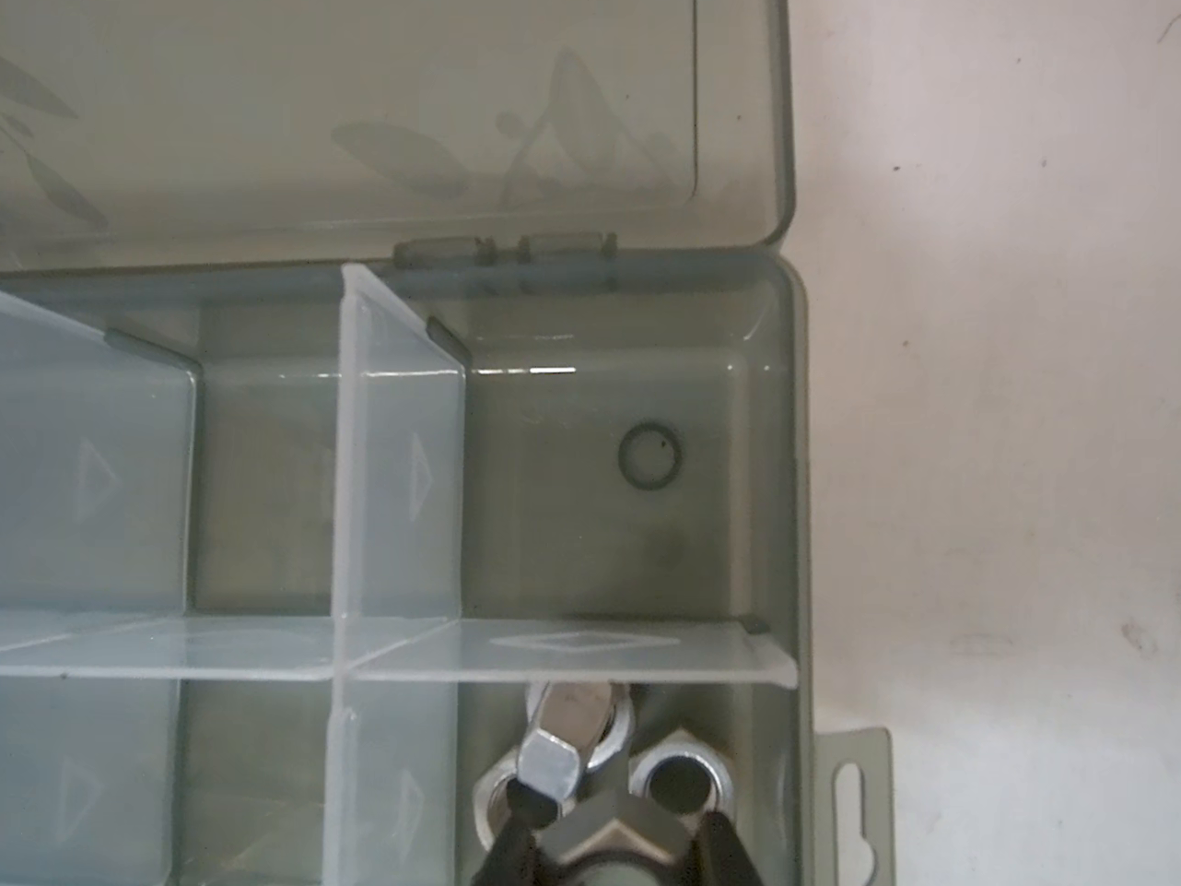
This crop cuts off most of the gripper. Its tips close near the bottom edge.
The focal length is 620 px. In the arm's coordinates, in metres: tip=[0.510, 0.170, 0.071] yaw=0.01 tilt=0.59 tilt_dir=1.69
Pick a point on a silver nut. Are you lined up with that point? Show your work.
Silver nut: pixel (679, 753)
Going straight down, the gripper lands at: (607, 859)
Error right in the picture ≈ 0.012 m
Error up in the picture ≈ 0.006 m
Picture right, in the arm's axes = (cos(yaw), sin(yaw)) = (cos(0.01), sin(0.01)) = (1.000, 0.010)
Picture up, in the arm's axes = (-sin(yaw), cos(yaw)) = (-0.010, 1.000)
Move = error right * picture right + error up * picture up = 0.012 * (1.000, 0.010) + 0.006 * (-0.010, 1.000) = (0.012, 0.006) m
Target = tip + move = (0.510, 0.170) + (0.012, 0.006) = (0.522, 0.176) m
Distance to move = sqrt(0.012^2 + 0.006^2) = 0.013 m
Lined up (within 0.02 m)? 0.013 < 0.02, so yes
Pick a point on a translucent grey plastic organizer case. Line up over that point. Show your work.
Translucent grey plastic organizer case: pixel (175, 507)
Going straight down, the gripper lands at: (607, 859)
Error right in the picture ≈ -0.110 m
Error up in the picture ≈ 0.056 m
Picture right, in the arm's axes = (cos(yaw), sin(yaw)) = (cos(0.01), sin(0.01)) = (1.000, 0.010)
Picture up, in the arm's axes = (-sin(yaw), cos(yaw)) = (-0.010, 1.000)
Move = error right * picture right + error up * picture up = -0.110 * (1.000, 0.010) + 0.056 * (-0.010, 1.000) = (-0.111, 0.055) m
Target = tip + move = (0.510, 0.170) + (-0.111, 0.055) = (0.399, 0.225) m
Distance to move = sqrt((-0.111)^2 + 0.055^2) = 0.124 m
Already lined up (within 0.02 m)? 0.124 >= 0.02, so no
